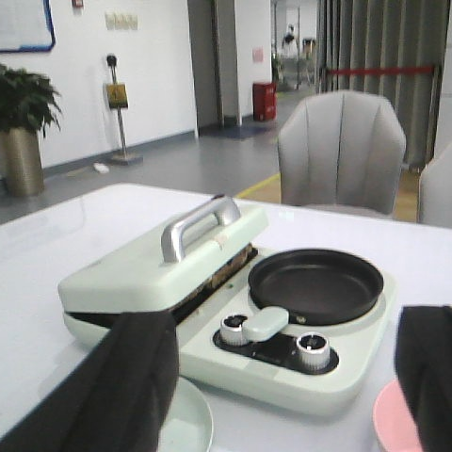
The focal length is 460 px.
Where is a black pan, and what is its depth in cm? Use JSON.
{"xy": [326, 286], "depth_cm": 58.3}
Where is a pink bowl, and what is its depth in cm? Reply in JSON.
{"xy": [393, 419], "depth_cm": 40.1}
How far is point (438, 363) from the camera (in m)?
0.085
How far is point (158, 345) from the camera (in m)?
0.092
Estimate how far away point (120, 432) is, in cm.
7.0
